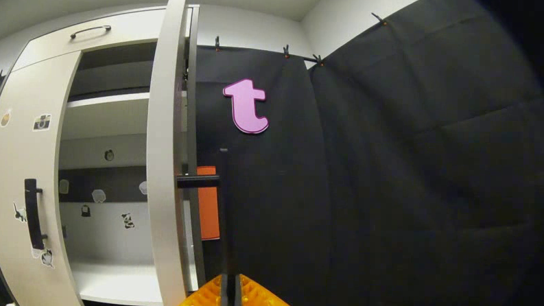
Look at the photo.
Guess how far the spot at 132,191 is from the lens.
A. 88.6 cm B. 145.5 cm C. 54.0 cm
C.

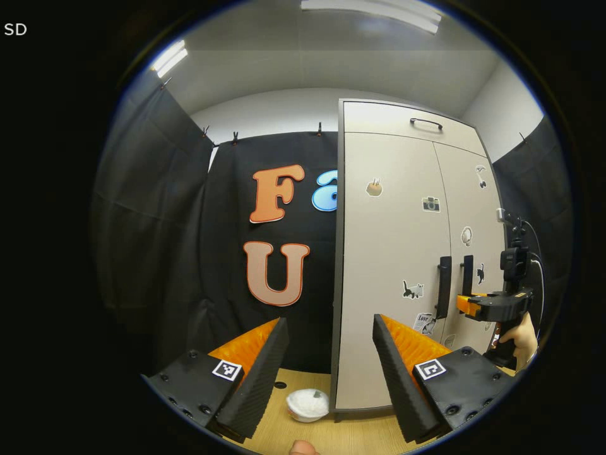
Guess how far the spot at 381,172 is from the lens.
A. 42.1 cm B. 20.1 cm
A.

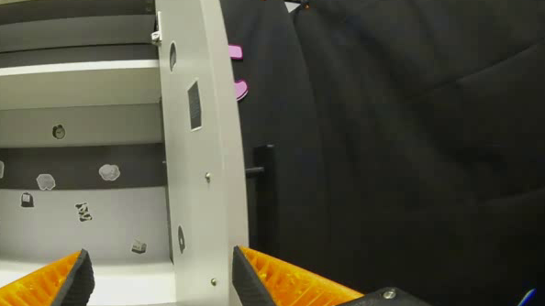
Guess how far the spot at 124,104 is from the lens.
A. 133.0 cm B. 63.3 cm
B.

